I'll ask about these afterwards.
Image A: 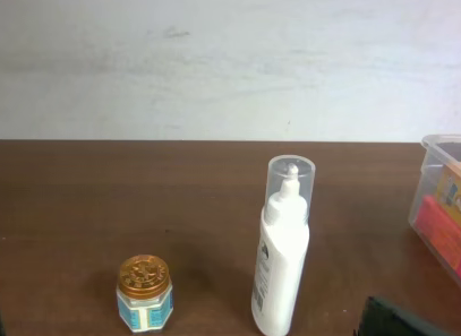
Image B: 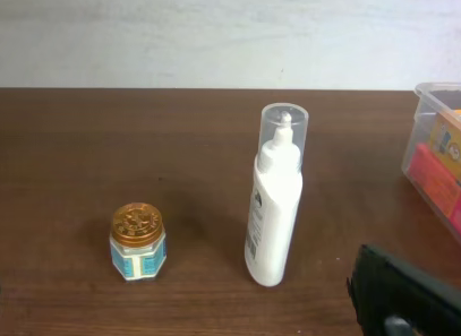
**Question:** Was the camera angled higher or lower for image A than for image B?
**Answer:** Higher.

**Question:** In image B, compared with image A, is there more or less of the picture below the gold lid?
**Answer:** More.

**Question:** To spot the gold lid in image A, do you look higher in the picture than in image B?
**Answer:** No.

